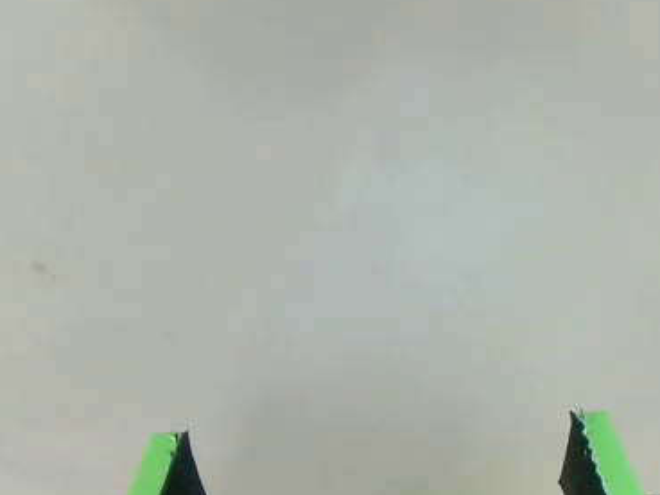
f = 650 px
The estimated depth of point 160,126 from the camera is 15.0 in.
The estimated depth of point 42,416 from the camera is 14.4 in.
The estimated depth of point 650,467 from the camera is 13.3 in.
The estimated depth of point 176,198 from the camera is 14.8 in.
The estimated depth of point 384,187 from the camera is 14.5 in.
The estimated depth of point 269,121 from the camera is 14.8 in.
